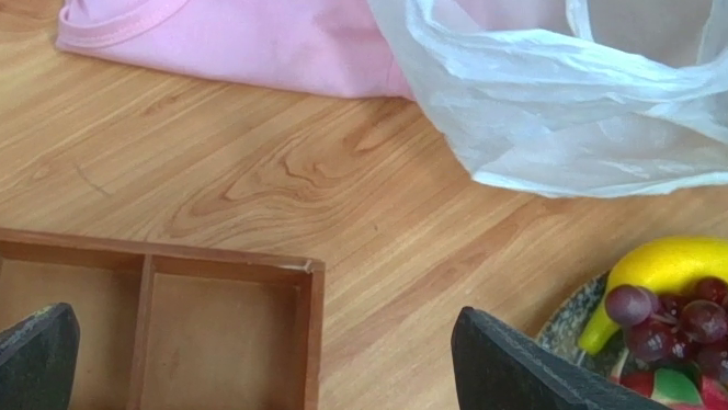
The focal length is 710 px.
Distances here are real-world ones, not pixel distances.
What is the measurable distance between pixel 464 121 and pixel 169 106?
0.566 ft

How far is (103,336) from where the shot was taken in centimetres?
36.4

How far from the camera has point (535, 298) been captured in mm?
435

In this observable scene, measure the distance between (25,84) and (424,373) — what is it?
28.4 cm

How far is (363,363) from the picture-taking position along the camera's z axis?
1.306 ft

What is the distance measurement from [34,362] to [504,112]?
279mm

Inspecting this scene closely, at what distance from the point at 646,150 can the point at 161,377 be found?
0.284m

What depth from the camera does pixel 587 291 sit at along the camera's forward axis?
1.376 ft

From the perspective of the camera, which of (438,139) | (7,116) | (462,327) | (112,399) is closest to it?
(462,327)

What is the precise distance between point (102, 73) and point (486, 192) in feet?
0.793

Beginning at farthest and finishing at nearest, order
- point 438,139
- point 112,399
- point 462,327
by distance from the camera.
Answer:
1. point 438,139
2. point 112,399
3. point 462,327

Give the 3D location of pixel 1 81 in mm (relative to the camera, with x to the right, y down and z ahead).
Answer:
(-211, -72, 393)

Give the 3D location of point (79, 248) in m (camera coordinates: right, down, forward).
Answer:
(-0.140, 0.021, 0.334)

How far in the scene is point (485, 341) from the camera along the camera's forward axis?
5.16 inches

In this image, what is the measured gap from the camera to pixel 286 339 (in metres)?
0.388

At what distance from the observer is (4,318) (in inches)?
13.91

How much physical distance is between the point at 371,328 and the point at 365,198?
77 mm

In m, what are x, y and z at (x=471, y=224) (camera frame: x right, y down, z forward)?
(0.063, 0.012, 0.439)

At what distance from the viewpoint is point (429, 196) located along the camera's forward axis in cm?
43.8

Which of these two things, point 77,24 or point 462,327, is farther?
point 77,24

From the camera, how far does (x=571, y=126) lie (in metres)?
0.367

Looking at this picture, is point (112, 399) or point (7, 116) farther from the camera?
point (7, 116)

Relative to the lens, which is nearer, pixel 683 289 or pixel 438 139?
pixel 683 289
